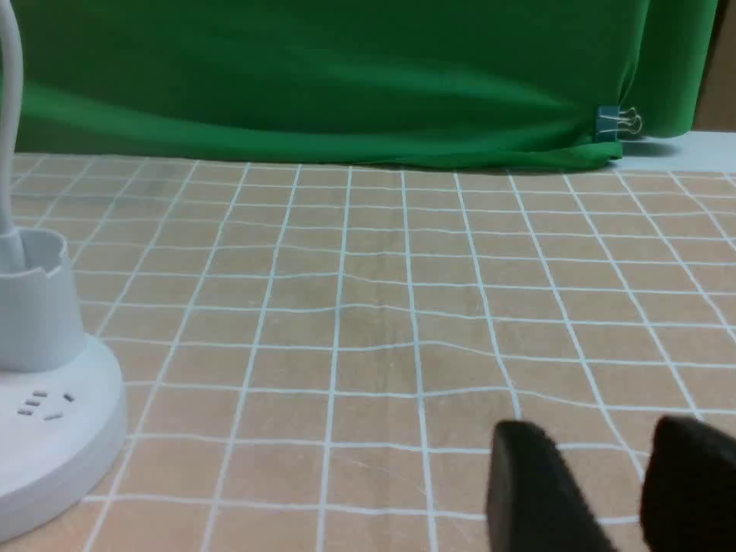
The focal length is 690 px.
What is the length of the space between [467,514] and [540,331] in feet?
0.542

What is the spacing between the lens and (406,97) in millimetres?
686

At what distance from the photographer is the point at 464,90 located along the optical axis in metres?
0.684

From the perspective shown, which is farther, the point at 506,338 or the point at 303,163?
the point at 303,163

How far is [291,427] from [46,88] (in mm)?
486

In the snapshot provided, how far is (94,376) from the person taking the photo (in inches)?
13.04

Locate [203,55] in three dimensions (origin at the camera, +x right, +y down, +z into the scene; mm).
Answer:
(-156, -209, 656)

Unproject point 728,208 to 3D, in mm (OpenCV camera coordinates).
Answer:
(317, -59, 636)

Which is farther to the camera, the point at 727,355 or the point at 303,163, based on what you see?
the point at 303,163

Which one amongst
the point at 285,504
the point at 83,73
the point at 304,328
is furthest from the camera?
the point at 83,73

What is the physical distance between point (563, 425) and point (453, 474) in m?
0.074

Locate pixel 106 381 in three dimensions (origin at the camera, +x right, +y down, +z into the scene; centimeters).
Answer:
(-12.7, 5.1, 33.1)

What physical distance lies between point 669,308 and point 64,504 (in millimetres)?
394

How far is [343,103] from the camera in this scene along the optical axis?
0.687 metres

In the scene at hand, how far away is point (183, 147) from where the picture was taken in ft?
2.234

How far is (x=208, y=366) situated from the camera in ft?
1.305

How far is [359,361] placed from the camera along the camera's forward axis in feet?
1.355

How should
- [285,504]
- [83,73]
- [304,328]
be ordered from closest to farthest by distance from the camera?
1. [285,504]
2. [304,328]
3. [83,73]

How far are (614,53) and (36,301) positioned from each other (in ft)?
1.863

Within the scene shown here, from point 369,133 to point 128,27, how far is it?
0.816ft

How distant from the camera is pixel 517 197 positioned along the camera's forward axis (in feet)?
2.059

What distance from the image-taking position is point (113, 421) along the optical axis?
320 millimetres

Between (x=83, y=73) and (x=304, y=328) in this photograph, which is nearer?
(x=304, y=328)
